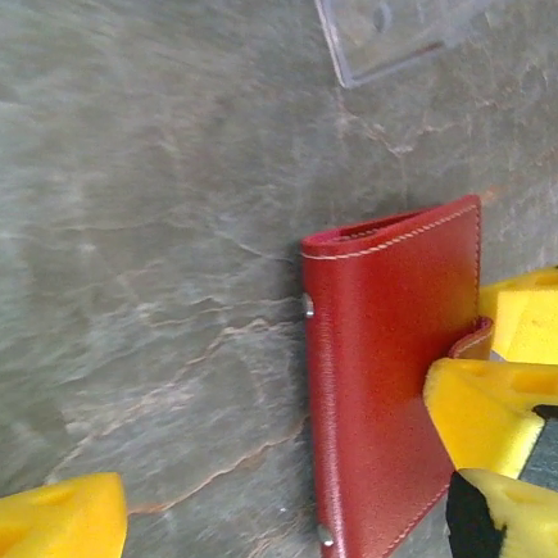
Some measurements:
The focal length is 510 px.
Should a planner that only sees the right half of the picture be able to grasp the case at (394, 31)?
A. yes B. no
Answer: A
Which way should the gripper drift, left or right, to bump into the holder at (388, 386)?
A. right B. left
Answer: A
